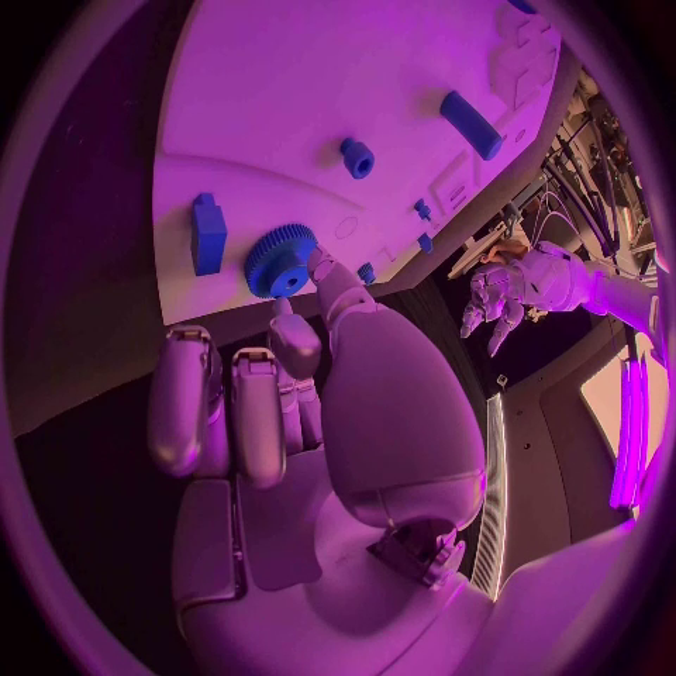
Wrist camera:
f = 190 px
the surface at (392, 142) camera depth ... 9.2 cm.
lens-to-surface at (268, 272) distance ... 12.7 cm.
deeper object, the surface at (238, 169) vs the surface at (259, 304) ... The surface at (259, 304).
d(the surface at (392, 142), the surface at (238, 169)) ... 9.2 cm.
